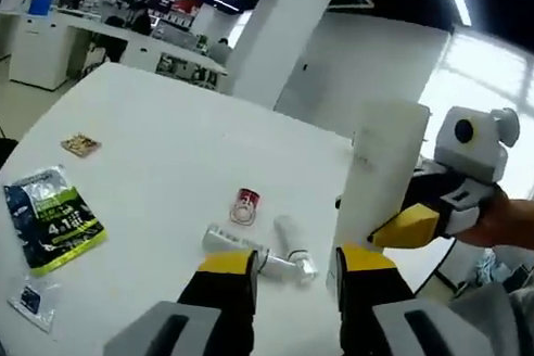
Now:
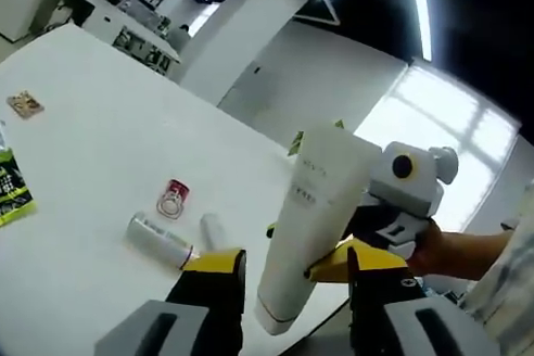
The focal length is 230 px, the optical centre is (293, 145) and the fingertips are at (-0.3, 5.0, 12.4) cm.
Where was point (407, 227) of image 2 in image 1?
[472, 193]
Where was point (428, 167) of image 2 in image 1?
[489, 130]
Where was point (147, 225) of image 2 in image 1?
[222, 235]
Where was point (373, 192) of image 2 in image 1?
[439, 160]
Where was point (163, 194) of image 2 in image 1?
[234, 204]
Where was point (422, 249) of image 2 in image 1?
[487, 216]
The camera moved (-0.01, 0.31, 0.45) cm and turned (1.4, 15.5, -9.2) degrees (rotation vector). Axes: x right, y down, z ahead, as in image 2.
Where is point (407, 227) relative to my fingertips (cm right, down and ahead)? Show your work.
Match in image 1: (472, 193)
Lens distortion: too large to triangulate
Depth: about 17.7 cm
Right of the camera: about 10.1 cm
Down from the camera: about 7.3 cm
From the fingertips = (right, down, depth) - fingertips = (10.1, 7.3, 17.7) - (-0.3, 5.0, 12.4) = (10.4, 2.3, 5.3) cm
If I closed now, would that point be between the fingertips? no
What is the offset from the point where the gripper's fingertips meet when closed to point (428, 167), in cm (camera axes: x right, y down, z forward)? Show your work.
Match in image 1: (489, 130)
Lens distortion: too large to triangulate
Depth: about 19.2 cm
Right of the camera: about 12.8 cm
Down from the camera: about 2.2 cm
From the fingertips = (right, down, depth) - fingertips = (12.8, 2.2, 19.2) - (-0.3, 5.0, 12.4) = (13.1, -2.8, 6.8) cm
If I closed now, would that point be between the fingertips? no
